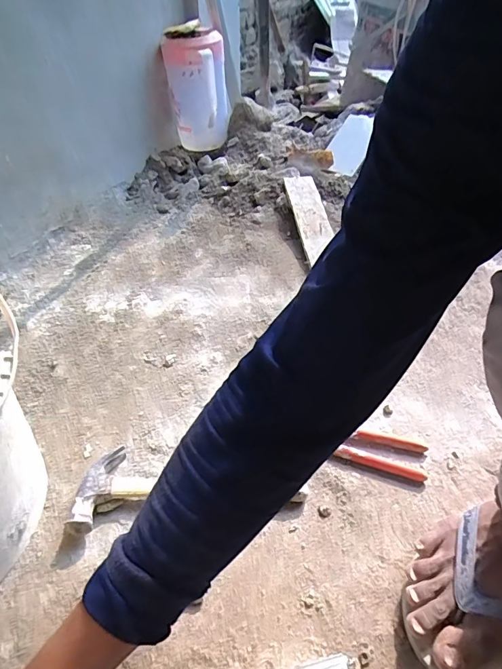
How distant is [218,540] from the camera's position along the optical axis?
30.5cm

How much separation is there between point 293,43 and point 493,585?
2276mm

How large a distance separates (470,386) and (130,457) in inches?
19.17

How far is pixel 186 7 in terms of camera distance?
1.12 metres

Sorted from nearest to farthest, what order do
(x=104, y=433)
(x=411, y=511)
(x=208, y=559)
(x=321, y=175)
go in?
(x=208, y=559) < (x=411, y=511) < (x=104, y=433) < (x=321, y=175)

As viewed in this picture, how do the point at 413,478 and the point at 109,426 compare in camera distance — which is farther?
the point at 109,426

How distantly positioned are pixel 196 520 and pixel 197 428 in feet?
0.21

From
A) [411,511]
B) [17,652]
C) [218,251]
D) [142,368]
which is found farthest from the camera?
[218,251]

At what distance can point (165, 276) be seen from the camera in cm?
82.7

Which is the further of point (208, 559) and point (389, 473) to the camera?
point (389, 473)

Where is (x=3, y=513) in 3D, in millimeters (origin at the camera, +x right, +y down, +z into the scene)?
(-234, 168, 399)

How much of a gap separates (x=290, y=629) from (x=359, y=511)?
14.3 centimetres

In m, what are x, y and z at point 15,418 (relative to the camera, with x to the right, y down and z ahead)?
(-0.283, 0.101, 0.510)

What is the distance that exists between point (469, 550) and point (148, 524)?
0.31 m

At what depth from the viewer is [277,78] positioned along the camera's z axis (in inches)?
57.38

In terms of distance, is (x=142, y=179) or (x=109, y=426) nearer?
(x=109, y=426)

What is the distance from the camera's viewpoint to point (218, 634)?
15.62 inches

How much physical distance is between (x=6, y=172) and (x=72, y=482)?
22.04 inches

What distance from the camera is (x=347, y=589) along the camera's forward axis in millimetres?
426

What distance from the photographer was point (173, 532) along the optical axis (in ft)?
0.96

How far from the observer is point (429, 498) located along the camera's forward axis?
0.50 m

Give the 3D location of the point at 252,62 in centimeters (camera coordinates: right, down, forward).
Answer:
(0.4, -101.8, 158.6)

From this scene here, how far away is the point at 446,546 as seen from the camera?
42.5 centimetres
